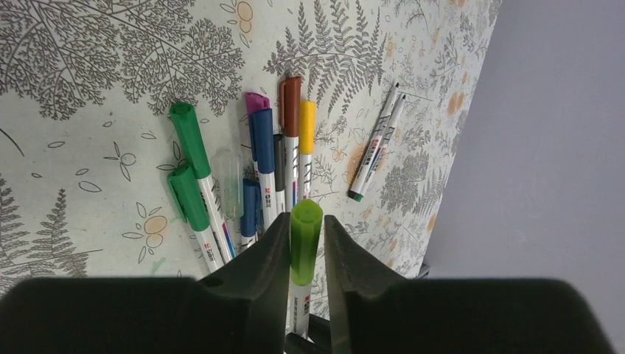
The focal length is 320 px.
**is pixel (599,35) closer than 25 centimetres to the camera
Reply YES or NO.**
NO.

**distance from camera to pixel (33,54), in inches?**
4.7

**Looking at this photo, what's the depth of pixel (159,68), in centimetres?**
15.5

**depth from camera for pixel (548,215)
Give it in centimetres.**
57.6

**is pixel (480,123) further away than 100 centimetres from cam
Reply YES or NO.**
NO.

